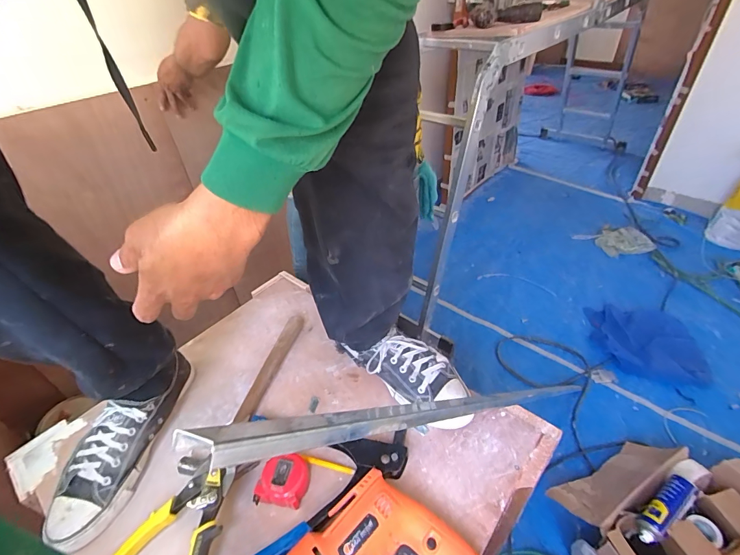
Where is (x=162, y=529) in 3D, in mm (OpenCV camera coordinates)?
(-264, 321, 476)

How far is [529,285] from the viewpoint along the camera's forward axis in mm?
1580

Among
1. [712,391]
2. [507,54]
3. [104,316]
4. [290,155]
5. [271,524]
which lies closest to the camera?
[290,155]

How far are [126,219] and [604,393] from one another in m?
1.55

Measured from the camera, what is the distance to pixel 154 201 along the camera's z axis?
111.4 cm

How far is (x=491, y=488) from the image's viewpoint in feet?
1.64

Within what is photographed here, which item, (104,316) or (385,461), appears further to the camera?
(385,461)

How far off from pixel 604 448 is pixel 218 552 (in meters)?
1.04

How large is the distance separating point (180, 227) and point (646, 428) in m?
1.31

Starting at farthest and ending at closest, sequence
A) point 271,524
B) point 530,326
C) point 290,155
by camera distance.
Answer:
1. point 530,326
2. point 271,524
3. point 290,155

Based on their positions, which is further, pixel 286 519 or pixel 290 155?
pixel 286 519

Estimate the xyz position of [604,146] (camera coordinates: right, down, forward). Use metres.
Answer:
(1.505, -0.842, 2.395)

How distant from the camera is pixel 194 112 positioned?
1.09 m

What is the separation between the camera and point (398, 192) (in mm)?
398

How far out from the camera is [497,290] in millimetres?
1601

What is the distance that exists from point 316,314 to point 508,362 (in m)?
0.83

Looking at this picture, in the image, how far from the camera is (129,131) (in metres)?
1.02

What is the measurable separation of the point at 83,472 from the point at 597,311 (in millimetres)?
1555

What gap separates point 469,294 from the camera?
1615mm

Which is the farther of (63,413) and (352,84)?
(63,413)

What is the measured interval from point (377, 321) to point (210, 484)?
1.018 feet

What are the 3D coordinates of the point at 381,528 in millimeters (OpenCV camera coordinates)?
(13, 289, 429)

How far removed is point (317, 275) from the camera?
1.763 ft
